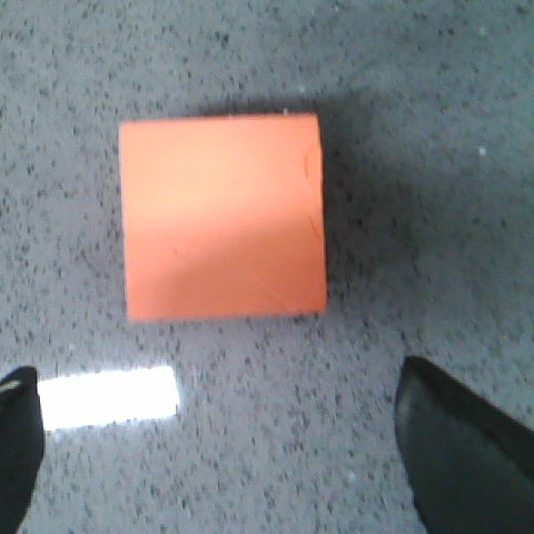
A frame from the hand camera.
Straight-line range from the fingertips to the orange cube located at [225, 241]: 59 mm.
